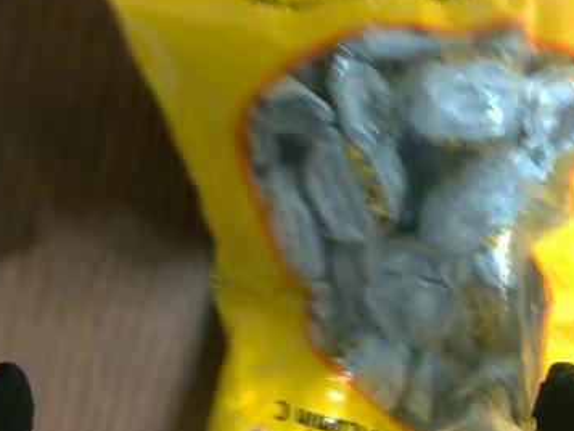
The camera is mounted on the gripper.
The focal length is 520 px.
I'm aiming for the yellow packet: left or right from here?
A) left
B) right

B

Given the gripper's current pointing direction, how far ahead of the fingertips is the yellow packet?
A) 2 cm
B) 1 cm

A

For pointing straight at the yellow packet, is the needed shift up or down in the camera frame?
A) down
B) up

B

